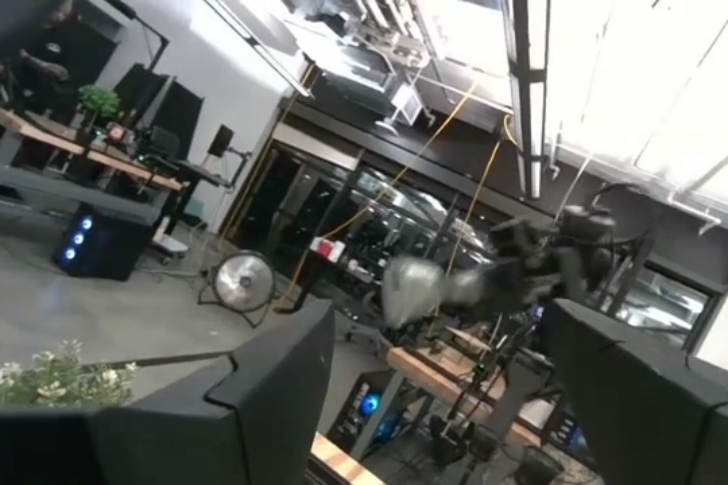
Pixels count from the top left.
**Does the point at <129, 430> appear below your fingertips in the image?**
Yes

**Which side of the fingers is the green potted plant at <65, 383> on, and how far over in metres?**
Left 0.304 meters

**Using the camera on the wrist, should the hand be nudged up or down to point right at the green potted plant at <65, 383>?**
Down

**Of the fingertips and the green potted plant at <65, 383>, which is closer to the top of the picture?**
The fingertips

